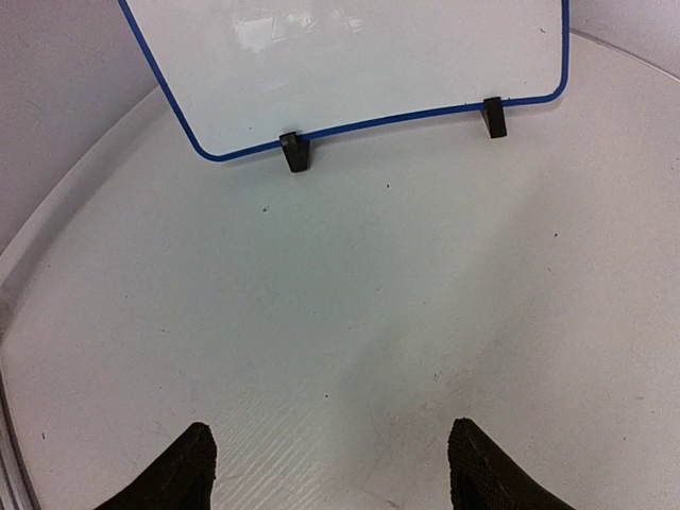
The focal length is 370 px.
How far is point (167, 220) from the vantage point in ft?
0.980

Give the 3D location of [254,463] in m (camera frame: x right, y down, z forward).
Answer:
(-0.045, 0.119, 0.184)

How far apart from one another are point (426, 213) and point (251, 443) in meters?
0.180

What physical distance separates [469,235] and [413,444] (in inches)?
5.07

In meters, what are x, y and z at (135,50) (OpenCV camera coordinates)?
(-0.282, -0.295, 0.416)

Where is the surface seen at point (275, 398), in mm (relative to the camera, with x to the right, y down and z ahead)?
(-33, 83, 200)

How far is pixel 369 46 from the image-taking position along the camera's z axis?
222mm

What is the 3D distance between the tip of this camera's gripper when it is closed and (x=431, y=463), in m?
0.100

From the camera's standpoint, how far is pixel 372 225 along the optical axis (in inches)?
9.47

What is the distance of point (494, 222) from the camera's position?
0.218m

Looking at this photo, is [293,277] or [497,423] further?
[293,277]

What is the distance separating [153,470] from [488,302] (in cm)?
18.4

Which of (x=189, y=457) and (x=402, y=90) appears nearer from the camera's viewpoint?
(x=189, y=457)

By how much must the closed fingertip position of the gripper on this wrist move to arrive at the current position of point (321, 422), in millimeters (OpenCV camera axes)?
(-8, 40, 94)

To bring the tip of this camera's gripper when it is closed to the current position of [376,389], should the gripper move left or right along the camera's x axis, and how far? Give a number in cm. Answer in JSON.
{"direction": "right", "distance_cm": 2.2}

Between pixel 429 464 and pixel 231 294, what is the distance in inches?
6.48

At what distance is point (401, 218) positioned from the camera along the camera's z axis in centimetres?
23.7

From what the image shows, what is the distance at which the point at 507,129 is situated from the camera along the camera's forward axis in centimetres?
25.2

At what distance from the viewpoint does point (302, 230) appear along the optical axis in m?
0.254

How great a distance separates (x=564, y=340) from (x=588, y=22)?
0.394 m

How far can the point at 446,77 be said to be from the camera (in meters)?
0.234

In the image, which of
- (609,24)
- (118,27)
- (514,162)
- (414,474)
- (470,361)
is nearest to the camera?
(414,474)

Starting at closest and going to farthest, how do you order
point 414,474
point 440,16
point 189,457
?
point 189,457, point 414,474, point 440,16

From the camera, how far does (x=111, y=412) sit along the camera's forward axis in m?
0.222

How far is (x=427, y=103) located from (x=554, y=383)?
0.675ft

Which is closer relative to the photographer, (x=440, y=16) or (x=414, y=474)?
(x=414, y=474)

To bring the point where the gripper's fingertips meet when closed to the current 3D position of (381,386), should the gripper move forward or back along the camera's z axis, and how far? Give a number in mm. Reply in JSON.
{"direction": "forward", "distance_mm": 95}
